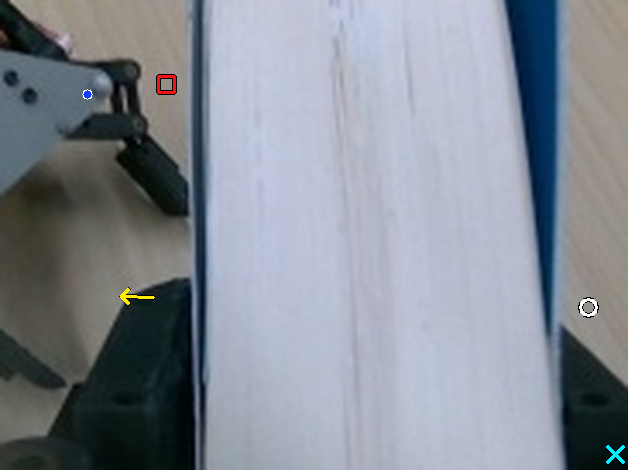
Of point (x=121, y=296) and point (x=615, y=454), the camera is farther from point (x=121, y=296).
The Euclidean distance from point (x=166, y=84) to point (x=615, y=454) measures 34.3 centimetres.
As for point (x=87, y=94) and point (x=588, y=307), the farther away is point (x=588, y=307).
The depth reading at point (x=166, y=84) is 38.7 centimetres.
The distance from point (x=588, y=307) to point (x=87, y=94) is 22.9 centimetres.
